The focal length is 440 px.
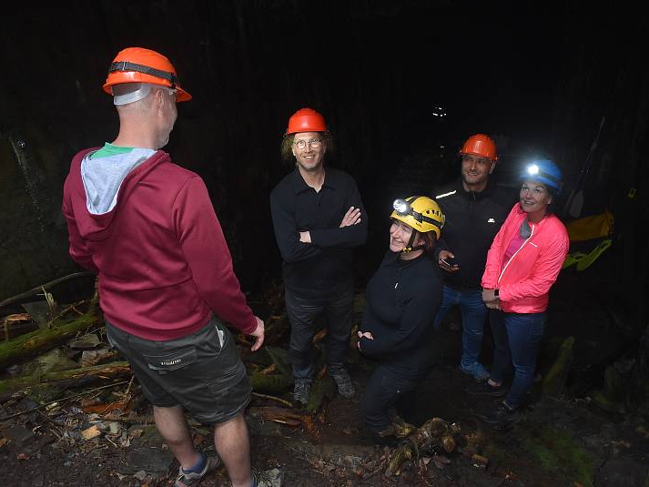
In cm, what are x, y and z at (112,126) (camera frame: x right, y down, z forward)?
(-194, -108, 404)

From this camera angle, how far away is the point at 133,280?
6.78ft

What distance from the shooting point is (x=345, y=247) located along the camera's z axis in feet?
11.6

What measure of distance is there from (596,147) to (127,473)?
7.42m

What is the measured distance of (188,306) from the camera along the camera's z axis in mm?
2127

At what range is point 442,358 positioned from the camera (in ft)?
16.7

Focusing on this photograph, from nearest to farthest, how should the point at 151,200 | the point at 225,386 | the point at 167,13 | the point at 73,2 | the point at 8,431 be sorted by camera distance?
1. the point at 151,200
2. the point at 225,386
3. the point at 8,431
4. the point at 73,2
5. the point at 167,13

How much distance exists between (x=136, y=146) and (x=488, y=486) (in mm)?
3262

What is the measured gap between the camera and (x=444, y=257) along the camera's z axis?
413 cm

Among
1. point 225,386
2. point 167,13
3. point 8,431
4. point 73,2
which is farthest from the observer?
point 167,13

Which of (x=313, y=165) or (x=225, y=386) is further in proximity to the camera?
(x=313, y=165)

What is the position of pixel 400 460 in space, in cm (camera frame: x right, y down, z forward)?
(56, 159, 325)

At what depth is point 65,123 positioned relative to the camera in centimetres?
366

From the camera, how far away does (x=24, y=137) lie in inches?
135

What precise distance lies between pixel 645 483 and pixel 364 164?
867cm

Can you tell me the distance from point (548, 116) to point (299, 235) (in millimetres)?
15869

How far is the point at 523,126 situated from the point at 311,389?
15.7 m

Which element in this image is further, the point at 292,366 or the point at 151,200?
the point at 292,366

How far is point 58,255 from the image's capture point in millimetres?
3837

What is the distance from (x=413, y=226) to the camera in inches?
117

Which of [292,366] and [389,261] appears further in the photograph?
[292,366]

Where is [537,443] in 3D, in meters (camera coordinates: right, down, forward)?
(1.81, 1.70, 3.76)

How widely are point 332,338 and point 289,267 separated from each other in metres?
0.83
